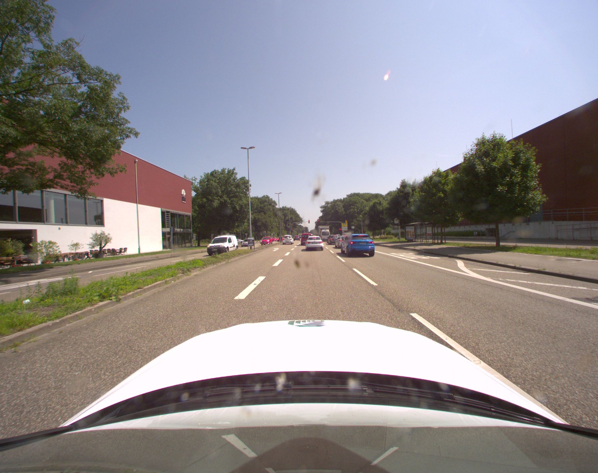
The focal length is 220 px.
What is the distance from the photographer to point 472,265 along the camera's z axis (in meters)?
10.6

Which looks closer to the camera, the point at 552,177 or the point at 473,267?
the point at 473,267

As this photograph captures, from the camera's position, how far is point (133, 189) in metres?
32.9

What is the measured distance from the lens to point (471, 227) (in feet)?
108

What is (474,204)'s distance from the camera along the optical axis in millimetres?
16426

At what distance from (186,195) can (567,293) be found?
174 ft

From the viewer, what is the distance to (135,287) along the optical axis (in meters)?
6.14

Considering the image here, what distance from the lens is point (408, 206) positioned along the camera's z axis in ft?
96.6

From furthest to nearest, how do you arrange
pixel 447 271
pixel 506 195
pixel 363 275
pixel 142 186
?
pixel 142 186, pixel 506 195, pixel 447 271, pixel 363 275

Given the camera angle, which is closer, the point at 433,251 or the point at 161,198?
the point at 433,251

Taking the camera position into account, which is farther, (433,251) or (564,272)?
(433,251)

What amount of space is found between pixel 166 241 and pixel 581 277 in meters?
46.6

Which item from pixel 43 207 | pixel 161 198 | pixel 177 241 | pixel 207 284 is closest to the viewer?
pixel 207 284

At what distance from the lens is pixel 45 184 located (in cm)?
1560

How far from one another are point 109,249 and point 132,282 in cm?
2783

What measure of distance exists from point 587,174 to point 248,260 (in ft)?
101

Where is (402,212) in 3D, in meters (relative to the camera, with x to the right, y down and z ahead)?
(13.27, -3.00, 30.06)

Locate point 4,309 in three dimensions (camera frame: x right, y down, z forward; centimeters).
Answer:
(-563, 139, 421)

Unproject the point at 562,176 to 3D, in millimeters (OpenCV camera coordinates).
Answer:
(25899, -5791, 22342)

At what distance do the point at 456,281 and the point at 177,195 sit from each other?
158 feet

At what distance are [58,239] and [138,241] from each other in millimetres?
10318

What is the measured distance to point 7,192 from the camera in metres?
13.9

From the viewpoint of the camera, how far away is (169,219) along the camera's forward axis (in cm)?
4102
